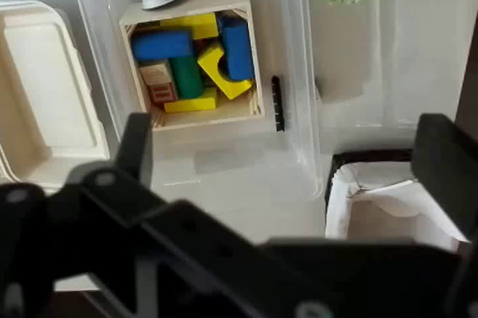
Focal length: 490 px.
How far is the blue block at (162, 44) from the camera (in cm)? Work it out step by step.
True span ≈ 6.4 cm
Edge pixels: (132, 48), (193, 42)
Span in the image = √((193 - 132)² + (48 - 42)²) = 61 px
Distance from the camera = focal length × true span / span in the image = 490 × 6.4 / 61 = 51.4 cm
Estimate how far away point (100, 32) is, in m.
0.474
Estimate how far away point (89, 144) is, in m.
0.610
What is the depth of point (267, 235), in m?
0.695
